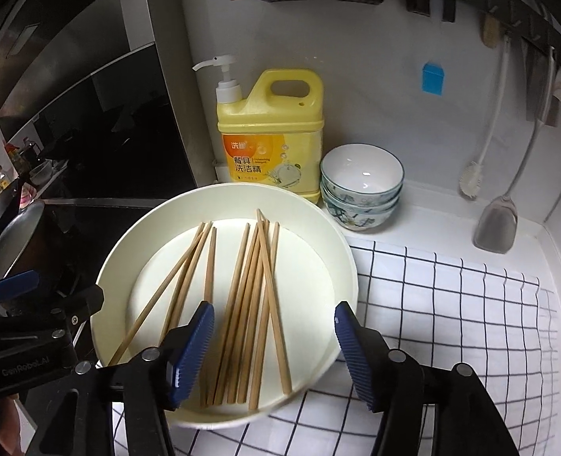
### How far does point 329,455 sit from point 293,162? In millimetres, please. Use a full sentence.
The estimated distance from point 329,455 to point 293,162 is 350 millimeters.

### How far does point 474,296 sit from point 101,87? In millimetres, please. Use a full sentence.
The estimated distance from point 474,296 to point 101,87 is 652 millimeters.

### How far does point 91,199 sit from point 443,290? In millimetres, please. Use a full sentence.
The estimated distance from point 91,199 to point 443,290 is 753 millimeters.

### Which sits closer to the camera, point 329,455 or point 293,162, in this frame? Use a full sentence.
Depth-wise, of point 329,455 and point 293,162, the nearer is point 329,455.

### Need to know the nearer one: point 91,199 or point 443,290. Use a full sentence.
Depth-wise, of point 91,199 and point 443,290, the nearer is point 443,290.

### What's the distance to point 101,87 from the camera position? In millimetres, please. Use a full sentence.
The distance between the lens and point 101,87 is 267 millimeters.

